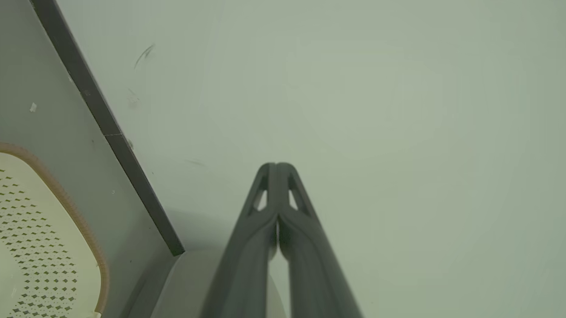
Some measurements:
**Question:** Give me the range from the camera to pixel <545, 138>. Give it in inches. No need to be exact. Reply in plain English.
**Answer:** From the viewpoint of this photo, pixel <545, 138> is 20 in away.

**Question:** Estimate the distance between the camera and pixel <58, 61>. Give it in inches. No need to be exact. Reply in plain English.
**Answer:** Pixel <58, 61> sits 21 in from the camera.

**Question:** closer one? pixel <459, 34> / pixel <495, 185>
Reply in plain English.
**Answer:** Of pixel <459, 34> and pixel <495, 185>, the lower depth value goes to pixel <459, 34>.

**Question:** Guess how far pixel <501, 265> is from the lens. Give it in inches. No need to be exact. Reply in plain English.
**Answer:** Looking through the camera, pixel <501, 265> is about 25 in away.

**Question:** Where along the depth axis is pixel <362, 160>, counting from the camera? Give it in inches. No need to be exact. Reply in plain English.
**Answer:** The camera is separated from pixel <362, 160> by 23 in.

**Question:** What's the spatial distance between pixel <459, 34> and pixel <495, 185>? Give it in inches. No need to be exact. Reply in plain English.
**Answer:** The actual distance between pixel <459, 34> and pixel <495, 185> is close to 13 in.

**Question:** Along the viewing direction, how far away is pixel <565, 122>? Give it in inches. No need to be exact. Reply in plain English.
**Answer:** Judging by eye, pixel <565, 122> is 19 in from the camera.

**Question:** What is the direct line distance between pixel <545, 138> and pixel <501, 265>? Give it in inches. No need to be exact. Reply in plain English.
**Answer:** The direct distance between pixel <545, 138> and pixel <501, 265> works out to 12 in.

